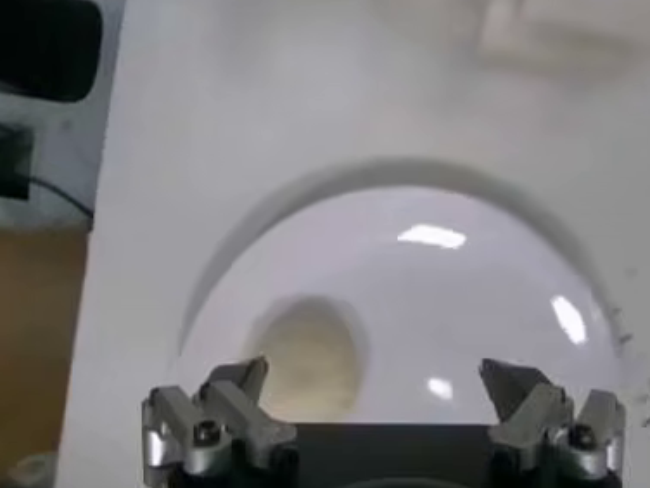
[INFO] spatial distance pixel [471, 78] to pixel [197, 424] (cm): 35
[INFO] pixel [458, 47] distance to camera (cm): 42
[INFO] closest to lens, pixel [448, 475] or pixel [471, 78]: pixel [448, 475]
[INFO] range pixel [152, 334] to pixel [505, 400] (cm): 29
[INFO] less depth (pixel [505, 400] vs pixel [438, 153]): pixel [505, 400]
[INFO] pixel [152, 334] camera range (cm): 42
